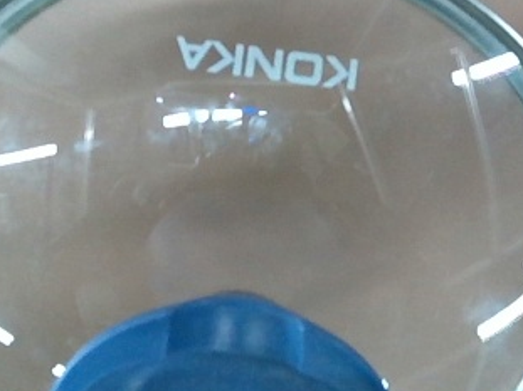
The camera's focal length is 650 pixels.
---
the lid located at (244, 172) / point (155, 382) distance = 206 mm.
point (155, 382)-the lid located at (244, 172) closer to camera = Point (155, 382).
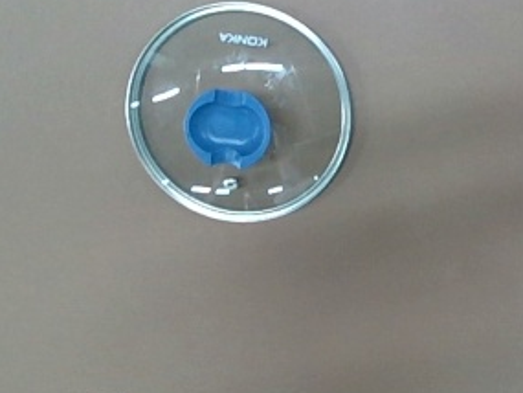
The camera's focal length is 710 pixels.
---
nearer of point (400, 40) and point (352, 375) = Point (400, 40).
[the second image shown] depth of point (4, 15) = 562 mm.
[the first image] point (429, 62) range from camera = 303 mm.
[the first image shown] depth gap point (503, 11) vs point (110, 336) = 172 mm.
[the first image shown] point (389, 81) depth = 308 mm.
